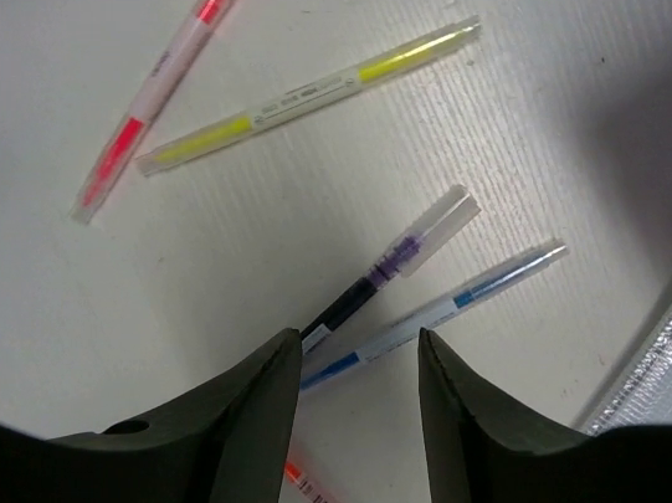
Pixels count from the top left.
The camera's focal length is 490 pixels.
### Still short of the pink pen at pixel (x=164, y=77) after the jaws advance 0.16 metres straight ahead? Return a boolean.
False

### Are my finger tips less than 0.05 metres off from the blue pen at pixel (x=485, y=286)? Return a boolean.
False

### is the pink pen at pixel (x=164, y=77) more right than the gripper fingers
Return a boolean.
False

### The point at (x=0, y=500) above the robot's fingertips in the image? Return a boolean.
False.

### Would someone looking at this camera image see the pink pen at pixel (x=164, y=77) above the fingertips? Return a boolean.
True.

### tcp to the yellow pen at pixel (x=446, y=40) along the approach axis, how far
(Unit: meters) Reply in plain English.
Still 0.122 metres.

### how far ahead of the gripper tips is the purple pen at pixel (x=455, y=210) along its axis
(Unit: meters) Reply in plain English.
0.076 metres more.

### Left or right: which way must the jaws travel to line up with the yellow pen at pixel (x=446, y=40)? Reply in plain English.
Confirmed: right.

